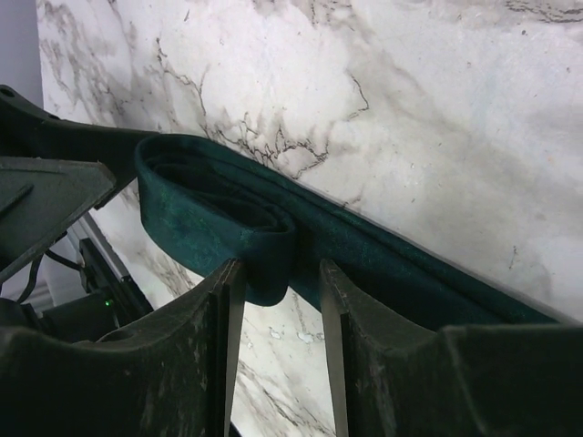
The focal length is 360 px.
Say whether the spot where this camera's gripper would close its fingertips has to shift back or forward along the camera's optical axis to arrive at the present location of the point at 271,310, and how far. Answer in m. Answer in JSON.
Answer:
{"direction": "forward", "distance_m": 0.055}

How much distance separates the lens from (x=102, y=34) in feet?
0.894

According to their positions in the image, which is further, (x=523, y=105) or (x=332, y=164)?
(x=332, y=164)

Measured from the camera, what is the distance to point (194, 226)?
0.159 meters

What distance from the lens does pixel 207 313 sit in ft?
0.296

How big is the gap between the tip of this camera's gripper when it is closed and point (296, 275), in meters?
0.023

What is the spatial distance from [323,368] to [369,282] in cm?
6.9

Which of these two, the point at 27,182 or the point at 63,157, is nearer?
the point at 27,182

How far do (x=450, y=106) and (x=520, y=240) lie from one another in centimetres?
4.8

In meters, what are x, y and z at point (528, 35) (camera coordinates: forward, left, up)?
(0.096, -0.064, 0.050)

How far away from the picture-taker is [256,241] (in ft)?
0.471

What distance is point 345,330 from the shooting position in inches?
3.04

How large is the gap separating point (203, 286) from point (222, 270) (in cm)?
1.7

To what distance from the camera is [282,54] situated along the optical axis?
0.156m

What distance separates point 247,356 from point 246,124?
0.482 ft

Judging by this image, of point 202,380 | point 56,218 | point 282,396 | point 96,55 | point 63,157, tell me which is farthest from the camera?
point 96,55

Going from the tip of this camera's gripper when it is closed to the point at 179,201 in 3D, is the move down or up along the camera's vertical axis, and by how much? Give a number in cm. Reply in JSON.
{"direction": "up", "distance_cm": 2.8}

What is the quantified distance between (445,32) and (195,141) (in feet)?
0.437

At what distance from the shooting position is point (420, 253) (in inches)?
5.06

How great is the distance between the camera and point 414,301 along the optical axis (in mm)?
129

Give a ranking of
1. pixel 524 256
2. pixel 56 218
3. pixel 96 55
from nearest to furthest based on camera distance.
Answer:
pixel 524 256 < pixel 56 218 < pixel 96 55

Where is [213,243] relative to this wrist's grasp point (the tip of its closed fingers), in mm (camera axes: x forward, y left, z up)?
(7, 29, 10)

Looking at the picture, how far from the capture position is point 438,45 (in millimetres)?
112

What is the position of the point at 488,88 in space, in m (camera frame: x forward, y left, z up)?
(0.105, -0.058, 0.039)

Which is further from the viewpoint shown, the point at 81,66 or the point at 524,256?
the point at 81,66

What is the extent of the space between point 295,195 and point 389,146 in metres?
0.049

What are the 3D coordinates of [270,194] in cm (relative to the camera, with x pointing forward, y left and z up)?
(16.8, 1.1, 1.3)
